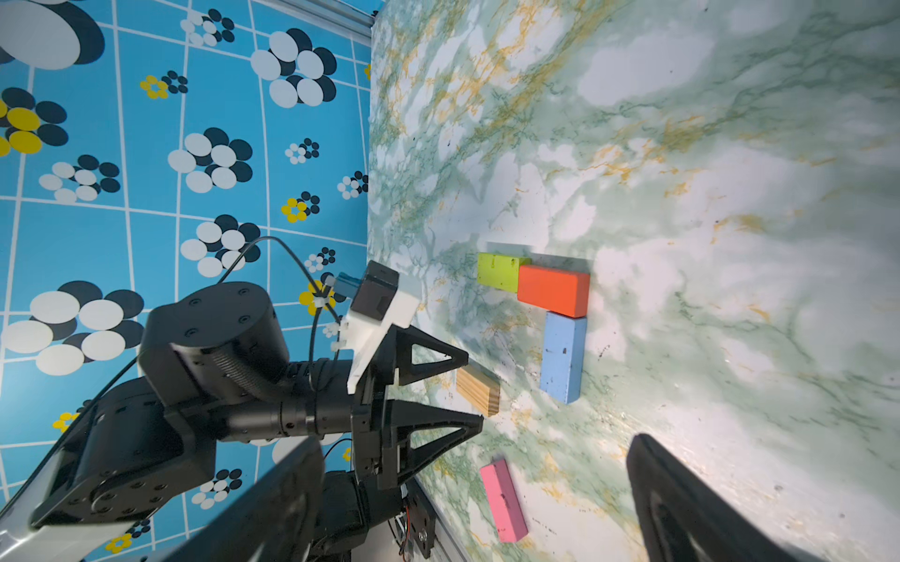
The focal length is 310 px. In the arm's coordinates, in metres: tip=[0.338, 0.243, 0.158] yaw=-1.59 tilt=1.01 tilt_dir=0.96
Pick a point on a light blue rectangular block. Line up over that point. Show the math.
Light blue rectangular block: at (564, 330)
Spot straight below the gripper: (667, 375)
Error right in the picture ~ -0.061 m
Error up in the picture ~ 0.018 m
Picture right, in the arm's axes = (cos(yaw), sin(yaw)) = (cos(-1.59), sin(-1.59)) = (-0.019, -1.000)
Picture up, in the arm's axes = (-sin(yaw), cos(yaw)) = (1.000, -0.019)
Move = error right * picture right + error up * picture up = -0.061 * (-0.019, -1.000) + 0.018 * (1.000, -0.019) = (0.019, 0.061) m
Goal = tip + move = (0.338, 0.243) + (0.019, 0.061) = (0.357, 0.304) m
Length of the move = sqrt(0.019**2 + 0.061**2) = 0.064 m
Lined up to begin with (within 0.02 m)? 0.064 >= 0.02, so no
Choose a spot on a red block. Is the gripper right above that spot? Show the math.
Red block: at (554, 289)
Spot straight below the gripper: (667, 375)
Error right in the picture ~ -0.068 m
Error up in the picture ~ 0.046 m
Picture right, in the arm's axes = (cos(yaw), sin(yaw)) = (cos(-1.59), sin(-1.59)) = (-0.019, -1.000)
Picture up, in the arm's axes = (-sin(yaw), cos(yaw)) = (1.000, -0.019)
Move = error right * picture right + error up * picture up = -0.068 * (-0.019, -1.000) + 0.046 * (1.000, -0.019) = (0.047, 0.067) m
Goal = tip + move = (0.338, 0.243) + (0.047, 0.067) = (0.385, 0.310) m
Length of the move = sqrt(0.047**2 + 0.067**2) = 0.082 m
Lined up (within 0.02 m)? 0.082 >= 0.02, so no
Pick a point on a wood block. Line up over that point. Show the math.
Wood block: at (476, 387)
Spot straight below the gripper: (667, 375)
Error right in the picture ~ -0.166 m
Error up in the picture ~ -0.045 m
Picture right, in the arm's axes = (cos(yaw), sin(yaw)) = (cos(-1.59), sin(-1.59)) = (-0.019, -1.000)
Picture up, in the arm's axes = (-sin(yaw), cos(yaw)) = (1.000, -0.019)
Move = error right * picture right + error up * picture up = -0.166 * (-0.019, -1.000) + (-0.045) * (1.000, -0.019) = (-0.042, 0.167) m
Goal = tip + move = (0.338, 0.243) + (-0.042, 0.167) = (0.296, 0.410) m
Length of the move = sqrt((-0.042)**2 + 0.167**2) = 0.172 m
Lined up to begin with (within 0.02 m)? 0.172 >= 0.02, so no
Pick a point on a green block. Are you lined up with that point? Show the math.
Green block: at (498, 268)
Spot straight below the gripper: (667, 375)
Error right in the picture ~ -0.128 m
Error up in the picture ~ 0.063 m
Picture right, in the arm's axes = (cos(yaw), sin(yaw)) = (cos(-1.59), sin(-1.59)) = (-0.019, -1.000)
Picture up, in the arm's axes = (-sin(yaw), cos(yaw)) = (1.000, -0.019)
Move = error right * picture right + error up * picture up = -0.128 * (-0.019, -1.000) + 0.063 * (1.000, -0.019) = (0.065, 0.127) m
Goal = tip + move = (0.338, 0.243) + (0.065, 0.127) = (0.403, 0.370) m
Length of the move = sqrt(0.065**2 + 0.127**2) = 0.143 m
Lined up (within 0.02 m)? 0.143 >= 0.02, so no
